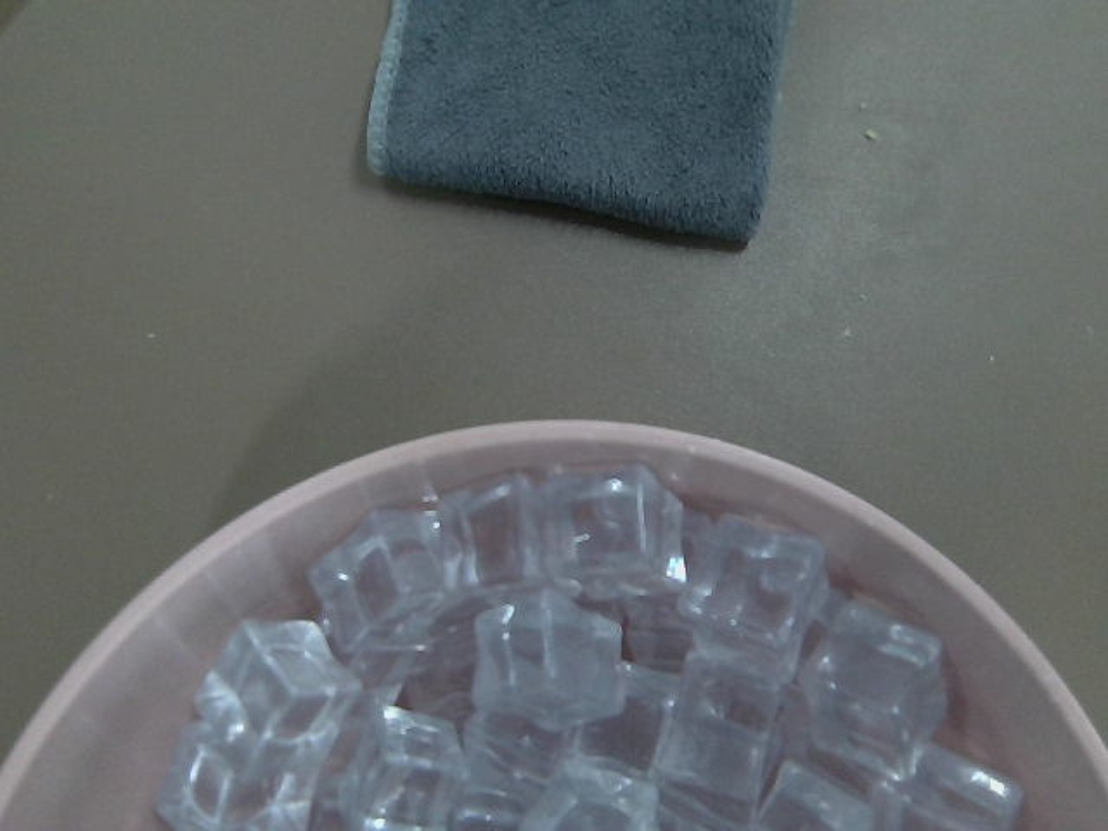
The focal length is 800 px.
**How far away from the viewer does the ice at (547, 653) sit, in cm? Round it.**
17 centimetres.

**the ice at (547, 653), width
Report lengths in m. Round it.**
Somewhere near 0.03 metres.

